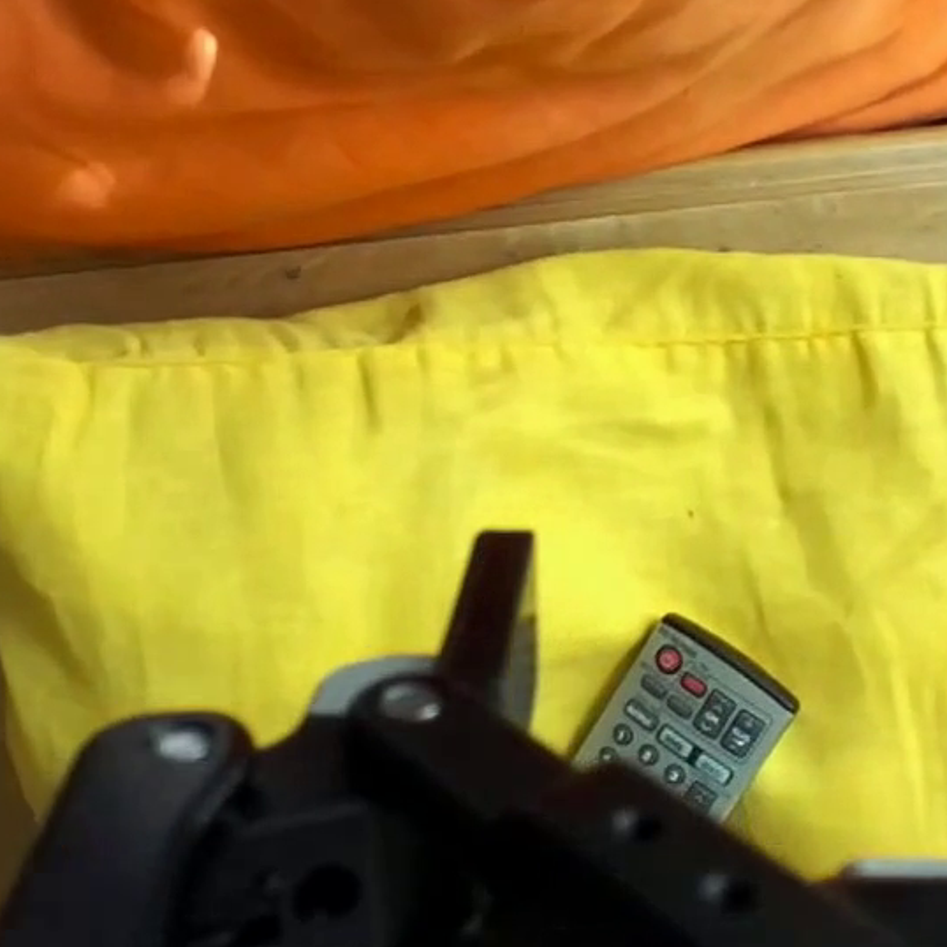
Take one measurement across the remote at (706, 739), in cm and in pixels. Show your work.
Actual size ~ 5.1 cm
Endpoints: (618, 683), (756, 771)
Size in the image = sqrt((756 - 618)**2 + (771 - 683)**2) = 164 px
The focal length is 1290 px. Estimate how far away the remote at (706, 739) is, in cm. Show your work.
Distance = focal length * actual size / size in the image = 1290 * 5.1 / 164 = 40.1 cm
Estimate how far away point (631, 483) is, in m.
0.43
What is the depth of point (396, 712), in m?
0.11
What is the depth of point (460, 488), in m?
0.39
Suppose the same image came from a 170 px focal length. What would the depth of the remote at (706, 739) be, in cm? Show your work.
Distance = focal length * actual size / size in the image = 170 * 5.1 / 164 = 5.3 cm
